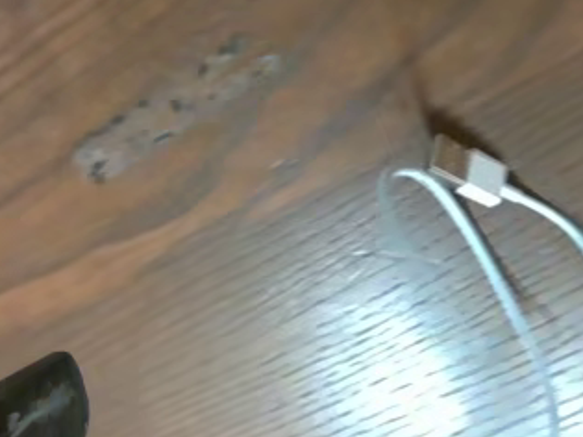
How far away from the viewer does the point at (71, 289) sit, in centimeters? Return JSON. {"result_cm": 24}
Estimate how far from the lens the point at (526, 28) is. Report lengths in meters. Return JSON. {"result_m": 0.17}
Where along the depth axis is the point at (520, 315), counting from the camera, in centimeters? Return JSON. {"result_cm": 20}
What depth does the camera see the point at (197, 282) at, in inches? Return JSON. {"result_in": 9}
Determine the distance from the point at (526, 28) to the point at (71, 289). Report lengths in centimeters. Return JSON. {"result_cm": 19}
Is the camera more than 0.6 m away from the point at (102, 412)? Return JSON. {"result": false}
